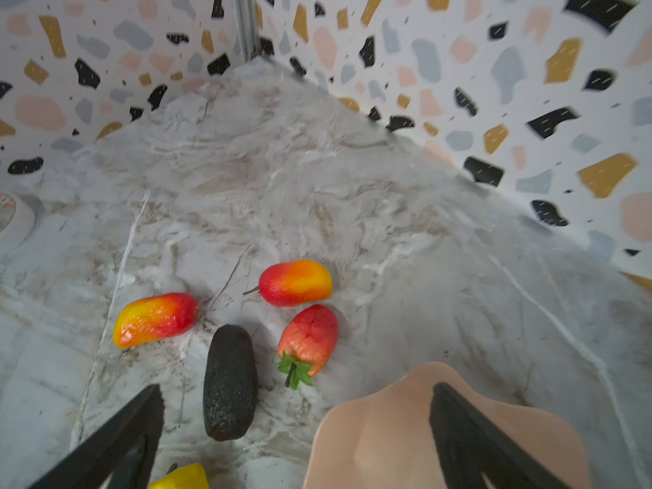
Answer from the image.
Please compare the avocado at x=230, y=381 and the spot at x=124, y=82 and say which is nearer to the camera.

The closer one is the avocado at x=230, y=381.

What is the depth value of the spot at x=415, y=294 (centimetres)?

I'd say 33.9 centimetres.

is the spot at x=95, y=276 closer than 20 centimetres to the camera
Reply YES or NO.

NO

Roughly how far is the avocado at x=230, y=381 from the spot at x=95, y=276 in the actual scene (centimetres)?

approx 22.3 centimetres

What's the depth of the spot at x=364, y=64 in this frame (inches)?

18.5 inches, roughly.

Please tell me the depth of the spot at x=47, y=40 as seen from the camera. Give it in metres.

The depth is 0.359 metres.

